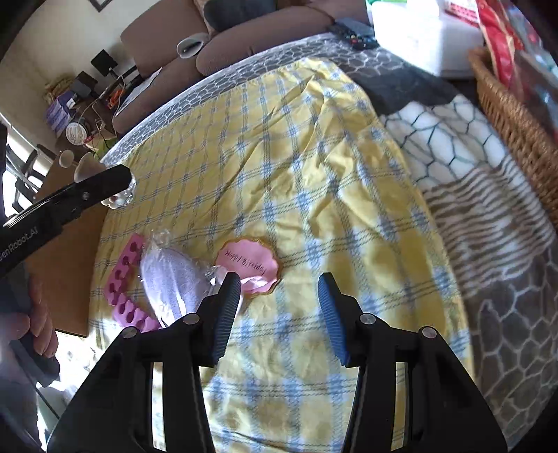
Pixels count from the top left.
Input: Is the spot at (x=444, y=295) farther from the camera than the spot at (x=306, y=208)? (Y/N)
Output: N
Input: am i right that the spot at (x=163, y=273) is further from camera than the spot at (x=373, y=337)
(Y/N)
Output: Y
Input: What distance is there between the spot at (x=290, y=138) and the spot at (x=348, y=382)? Measure in m. A rough figure will do.
Output: 0.22 m
